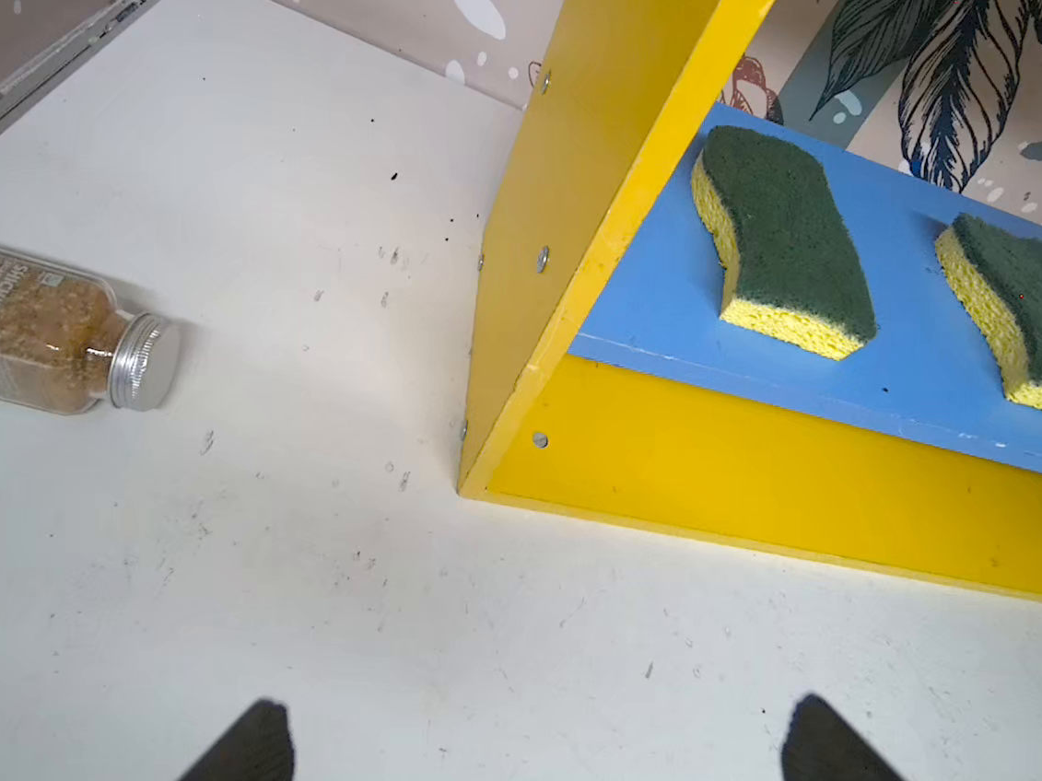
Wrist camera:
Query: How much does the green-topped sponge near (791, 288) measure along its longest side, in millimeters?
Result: Roughly 110 mm.
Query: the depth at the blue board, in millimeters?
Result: It's roughly 291 mm from the lens.
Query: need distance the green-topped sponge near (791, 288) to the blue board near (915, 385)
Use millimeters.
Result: Close to 86 mm.
